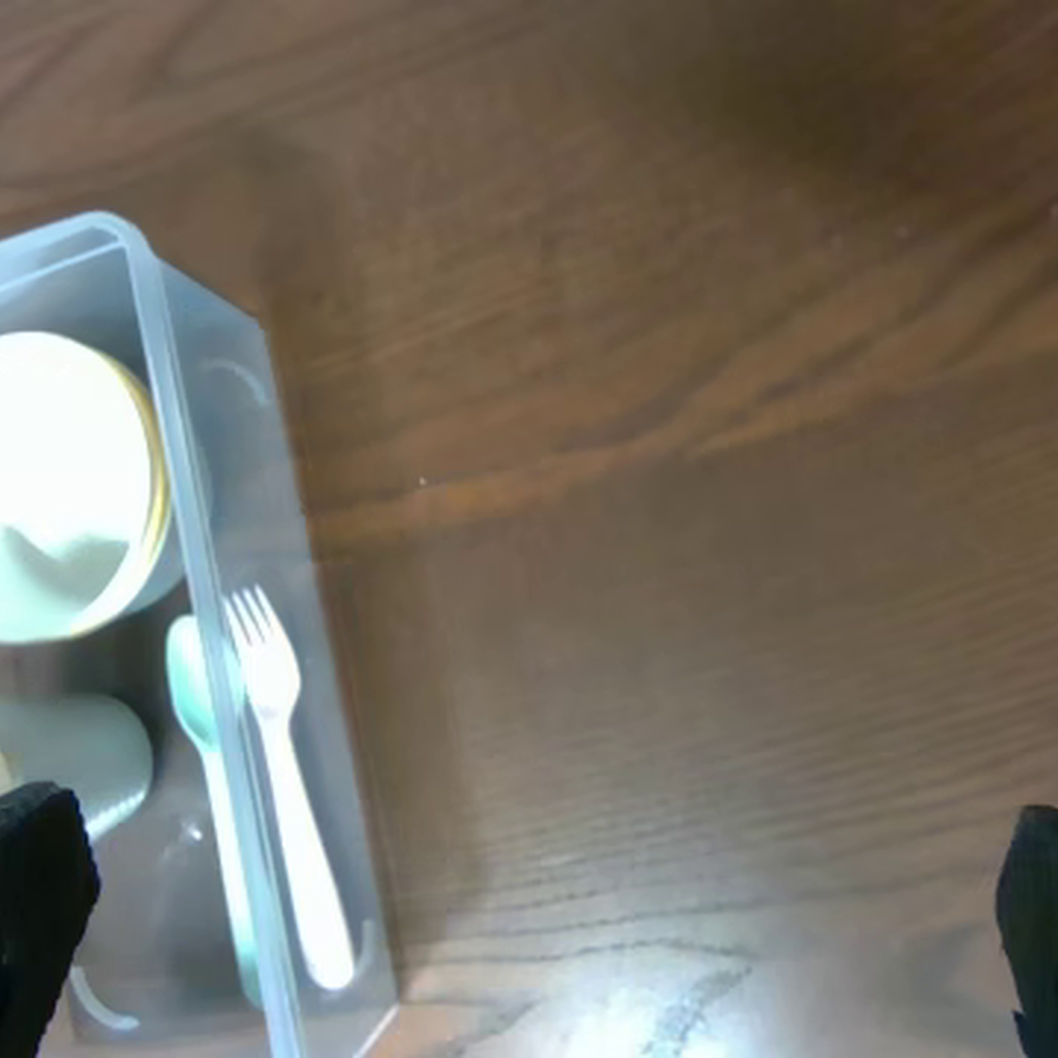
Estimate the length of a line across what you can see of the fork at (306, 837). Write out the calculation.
Physical size ≈ 16.1 cm
Endpoints: (250, 590), (340, 985)
Size in pixels = √((340 − 250)² + (985 − 590)²) = 405 px
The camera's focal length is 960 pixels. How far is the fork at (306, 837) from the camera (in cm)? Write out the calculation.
Distance = focal length × physical size ÷ size in pixels = 960 × 16.1 ÷ 405 = 38.2 cm
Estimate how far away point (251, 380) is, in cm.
39.6
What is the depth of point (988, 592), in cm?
32.3
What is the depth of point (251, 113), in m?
0.417
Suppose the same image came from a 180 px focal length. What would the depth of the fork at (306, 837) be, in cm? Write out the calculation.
Distance = focal length × physical size ÷ size in pixels = 180 × 16.1 ÷ 405 = 7.2 cm
